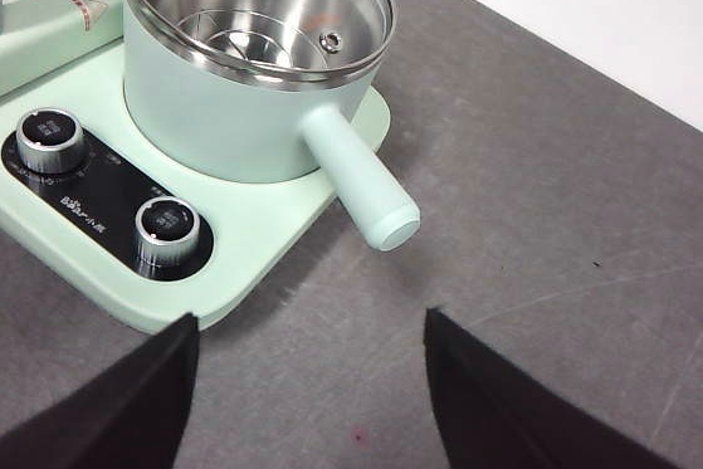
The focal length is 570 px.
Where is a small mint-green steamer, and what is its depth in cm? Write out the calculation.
Location: (259, 23)
Edges: (126, 98), (376, 68)
Size in pixels = √((376 - 126)² + (98 - 68)²) = 252 px
Physical size ≈ 15.2 cm
Depth = focal length × physical size / size in pixels = 570 × 15.2 / 252 = 34.4 cm
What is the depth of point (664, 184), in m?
0.558
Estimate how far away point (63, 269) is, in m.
0.294
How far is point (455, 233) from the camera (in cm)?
44.6
